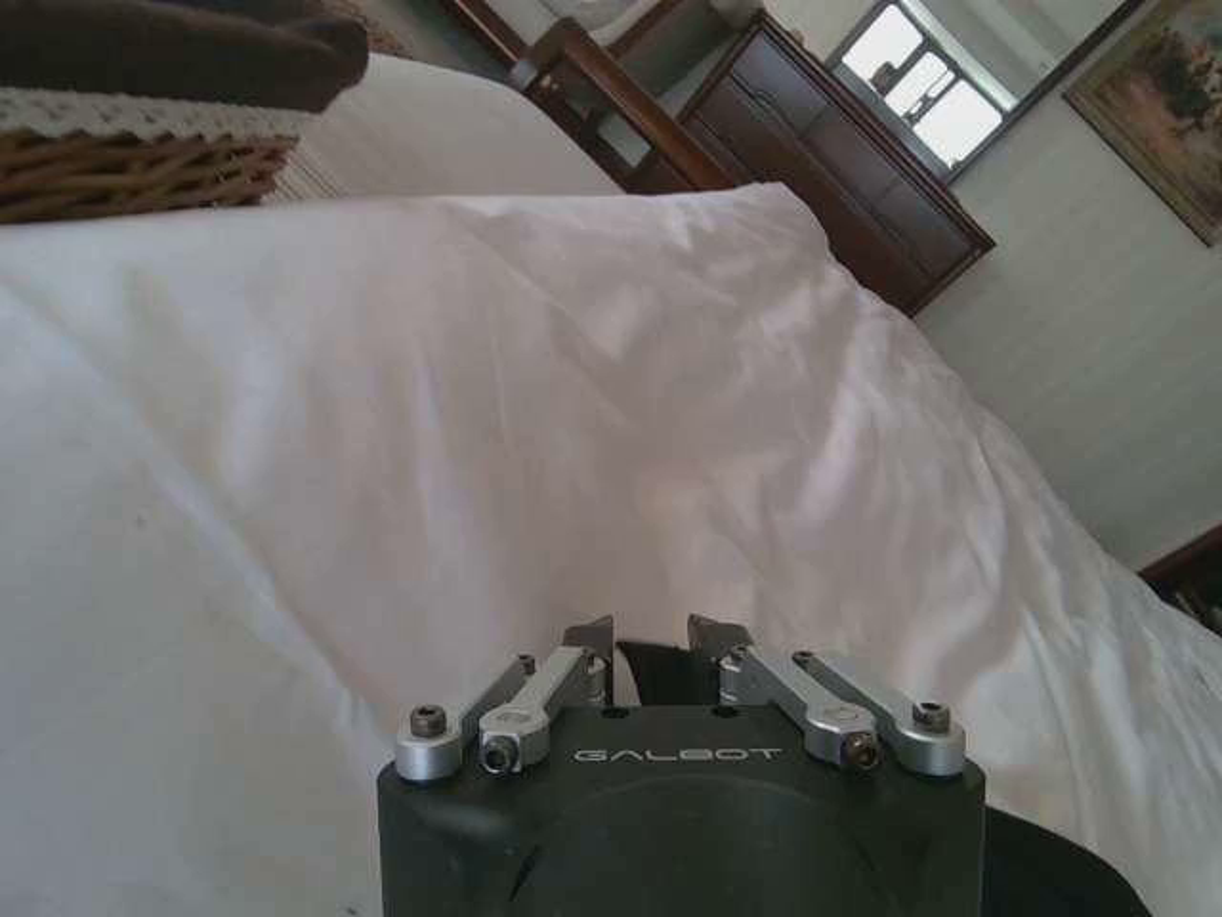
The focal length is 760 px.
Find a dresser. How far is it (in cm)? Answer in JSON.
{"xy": [770, 113], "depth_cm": 263.3}
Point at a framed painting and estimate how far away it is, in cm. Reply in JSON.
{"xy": [1152, 94], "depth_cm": 265.2}
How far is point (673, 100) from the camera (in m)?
2.910
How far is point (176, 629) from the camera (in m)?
0.134
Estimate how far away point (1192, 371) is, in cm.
290.5
